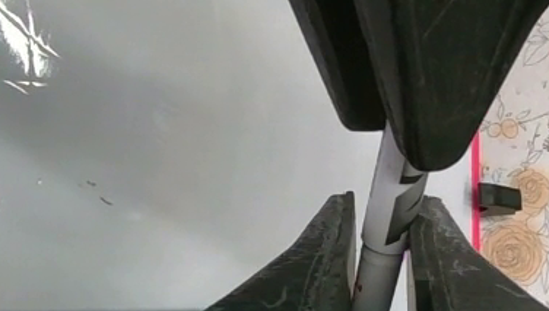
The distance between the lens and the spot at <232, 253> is 26 centimetres.
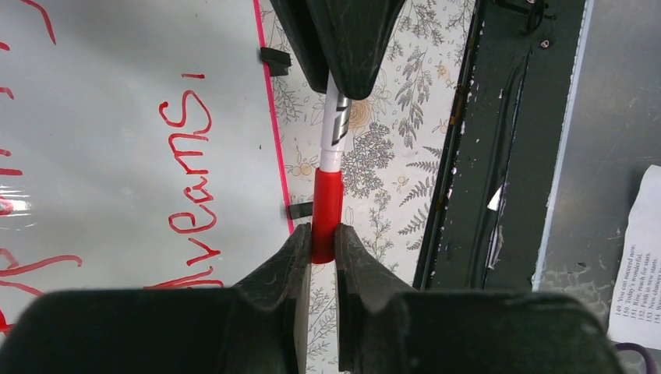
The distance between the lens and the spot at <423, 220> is 36 centimetres.
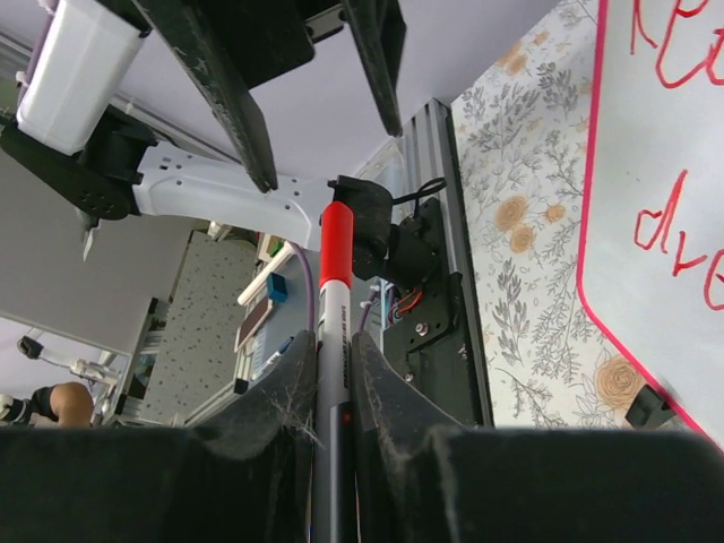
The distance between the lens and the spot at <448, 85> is 73 centimetres.
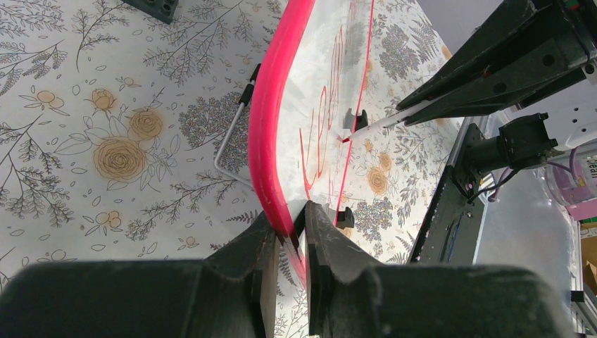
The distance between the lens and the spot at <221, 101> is 33 centimetres.
